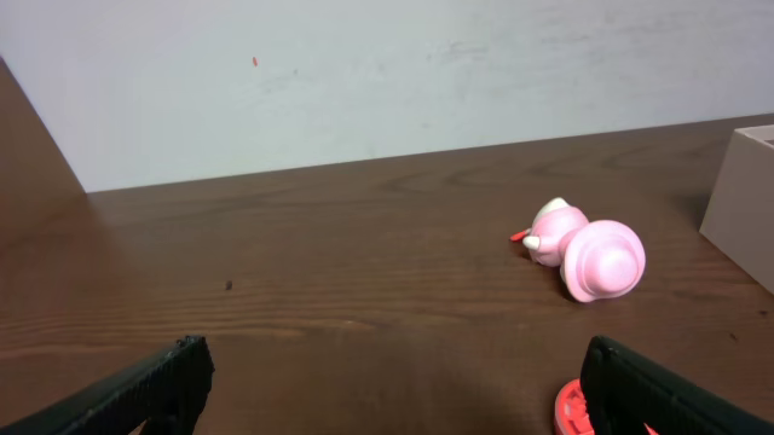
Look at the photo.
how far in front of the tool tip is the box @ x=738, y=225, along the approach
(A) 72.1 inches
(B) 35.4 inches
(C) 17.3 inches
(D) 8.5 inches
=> (D)
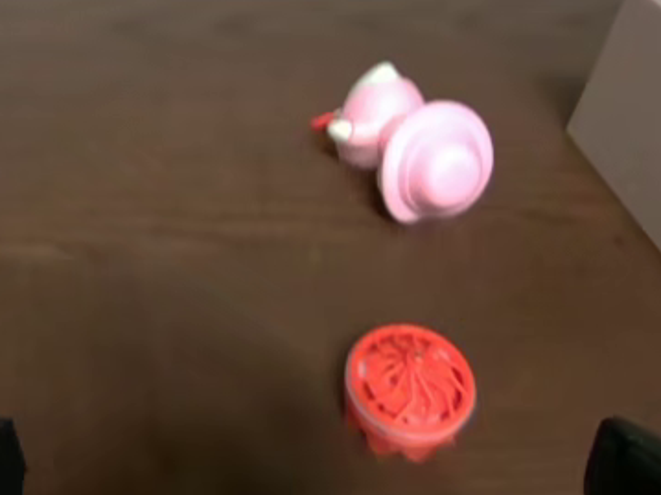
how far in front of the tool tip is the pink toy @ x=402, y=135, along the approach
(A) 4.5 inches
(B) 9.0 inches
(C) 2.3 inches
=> (B)
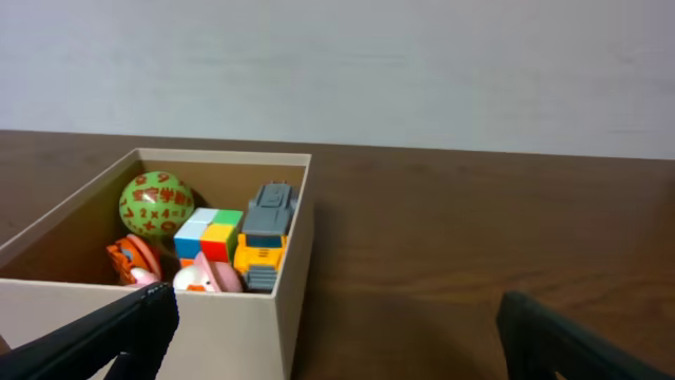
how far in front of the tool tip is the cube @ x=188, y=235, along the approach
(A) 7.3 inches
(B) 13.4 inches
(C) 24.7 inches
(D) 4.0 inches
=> (A)
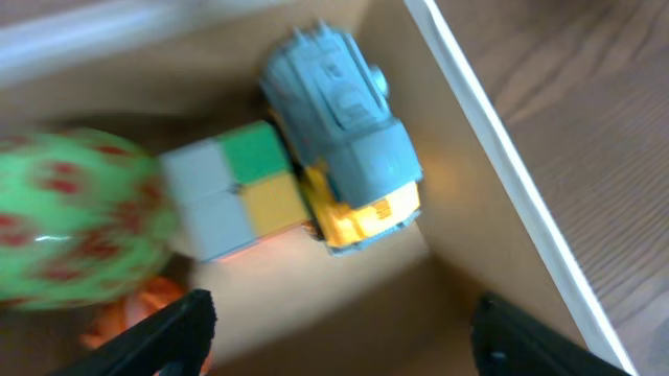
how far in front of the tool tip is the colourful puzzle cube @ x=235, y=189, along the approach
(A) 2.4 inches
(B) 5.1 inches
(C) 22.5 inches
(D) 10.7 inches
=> (A)
